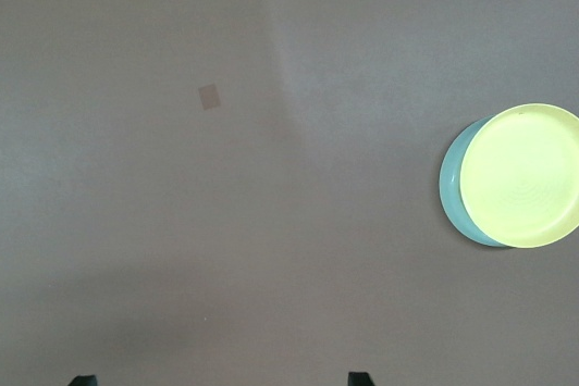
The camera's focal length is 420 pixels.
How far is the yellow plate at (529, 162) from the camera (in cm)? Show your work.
Real size ≈ 18.3 cm
Opposite edges: (528, 104), (528, 247)
Size in the image = 247 − 104 = 143 px
Distance from the camera = focal length × real size ÷ size in the image = 420 × 18.3 ÷ 143 = 53.7 cm
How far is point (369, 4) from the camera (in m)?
0.55
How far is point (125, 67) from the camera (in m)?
0.56
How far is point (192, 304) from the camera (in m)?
0.59
